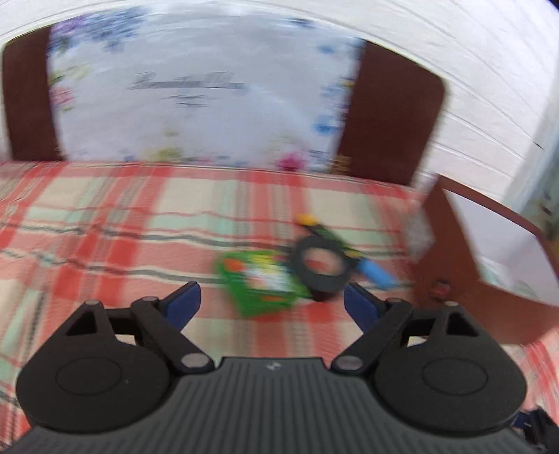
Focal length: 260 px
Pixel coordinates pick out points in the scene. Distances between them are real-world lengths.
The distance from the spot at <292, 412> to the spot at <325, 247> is 0.23 m.
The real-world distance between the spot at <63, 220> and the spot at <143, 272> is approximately 0.14 m.
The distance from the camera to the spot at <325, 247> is 0.27 m.
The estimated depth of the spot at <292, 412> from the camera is 0.04 m.
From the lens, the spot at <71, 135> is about 0.31 m away.
